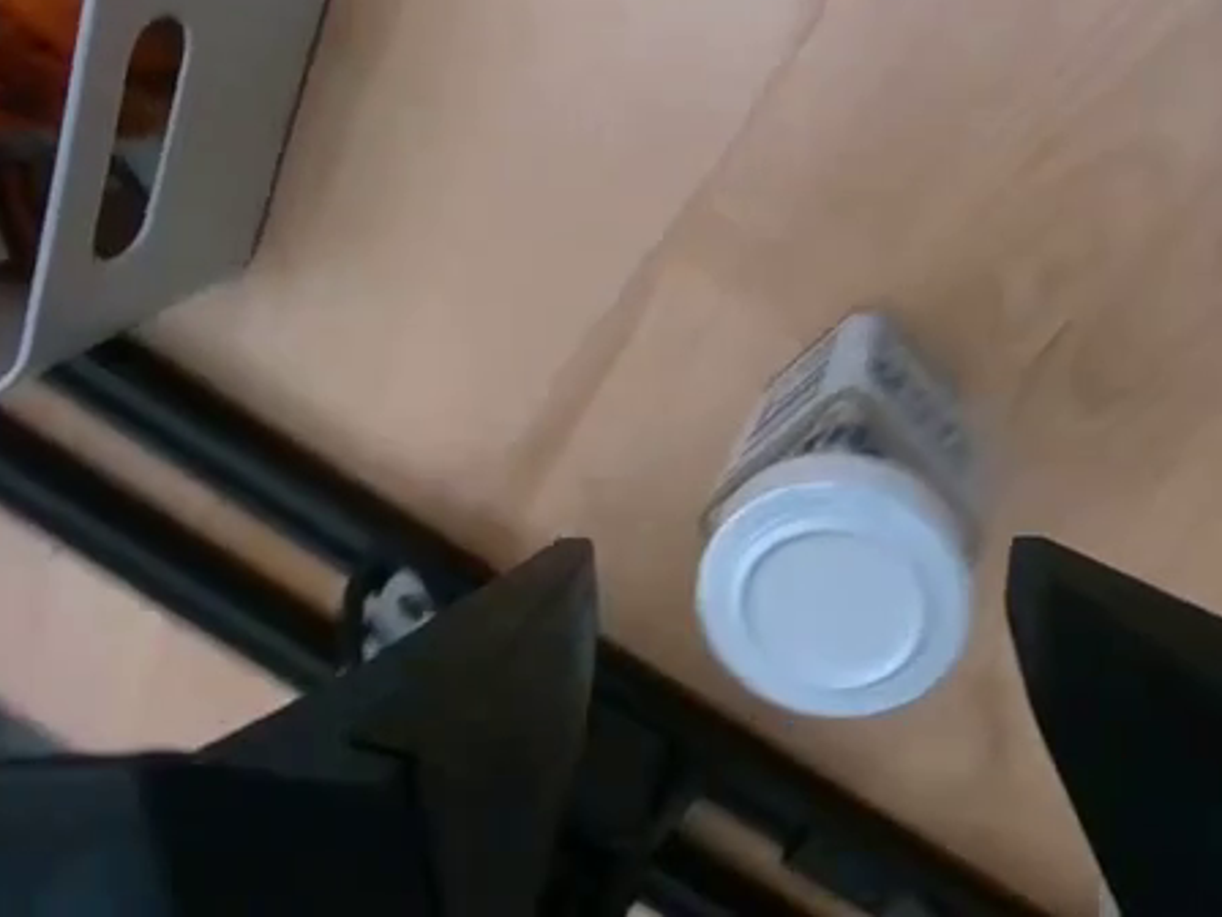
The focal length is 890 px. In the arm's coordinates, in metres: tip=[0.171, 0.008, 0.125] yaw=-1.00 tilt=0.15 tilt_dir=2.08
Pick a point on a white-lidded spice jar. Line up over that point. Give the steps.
White-lidded spice jar: at (844, 511)
Spot straight below the gripper: (811, 467)
Error right in the picture ≈ 0.006 m
Error up in the picture ≈ -0.006 m
Picture right, in the arm's axes = (cos(yaw), sin(yaw)) = (cos(-1.00), sin(-1.00)) = (0.540, -0.841)
Picture up, in the arm's axes = (-sin(yaw), cos(yaw)) = (0.841, 0.540)
Move = error right * picture right + error up * picture up = 0.006 * (0.540, -0.841) + (-0.006) * (0.841, 0.540) = (-0.002, -0.008) m
Goal = tip + move = (0.171, 0.008) + (-0.002, -0.008) = (0.169, 0.000) m
Distance to move = sqrt((-0.002)^2 + (-0.008)^2) = 0.008 m
Lined up before moving (within 0.02 m)? 0.008 < 0.02, so yes
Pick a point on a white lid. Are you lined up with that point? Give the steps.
White lid: at (836, 579)
Spot straight below the gripper: (811, 467)
Error right in the picture ≈ 0.004 m
Error up in the picture ≈ -0.017 m
Picture right, in the arm's axes = (cos(yaw), sin(yaw)) = (cos(-1.00), sin(-1.00)) = (0.540, -0.841)
Picture up, in the arm's axes = (-sin(yaw), cos(yaw)) = (0.841, 0.540)
Move = error right * picture right + error up * picture up = 0.004 * (0.540, -0.841) + (-0.017) * (0.841, 0.540) = (-0.012, -0.013) m
Goal = tip + move = (0.171, 0.008) + (-0.012, -0.013) = (0.159, -0.005) m
Distance to move = sqrt((-0.012)^2 + (-0.013)^2) = 0.018 m
Lined up (within 0.02 m)? 0.018 < 0.02, so yes
